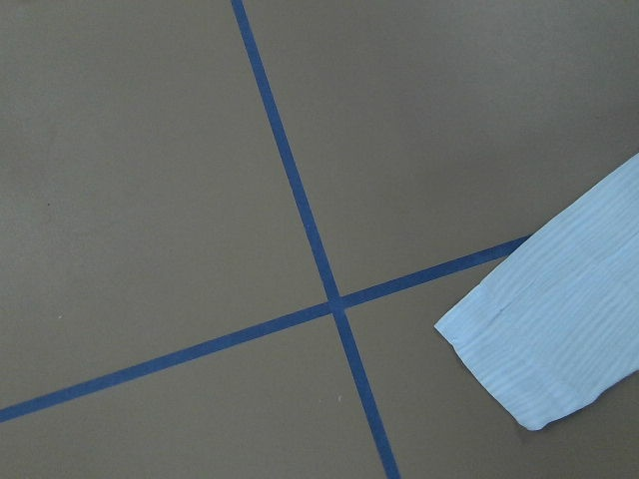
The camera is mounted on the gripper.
**Question:** From where this photo was taken, how far away is point (85, 362) (centimetres)? Just the number.
**Answer:** 37.1

**Question:** In the actual world, point (147, 223) is how far from point (101, 161) (centimetres)? Just the number.
**Answer:** 7.2

**Question:** Work out how far point (326, 32) is from the camera's viewpoint. In centimetres, please. Just the number.
**Answer:** 41.6

**Question:** Report the point-to-point distance between point (148, 50) and point (380, 246). In centimetres, please. Just the number.
**Answer:** 27.7

**Question:** How far is point (85, 362) located from point (326, 32) (centimetres)? Just the number.
**Answer:** 34.7

**Question:** Point (101, 161) is how far from the camera (centimetres)? Just the number.
**Answer:** 40.4

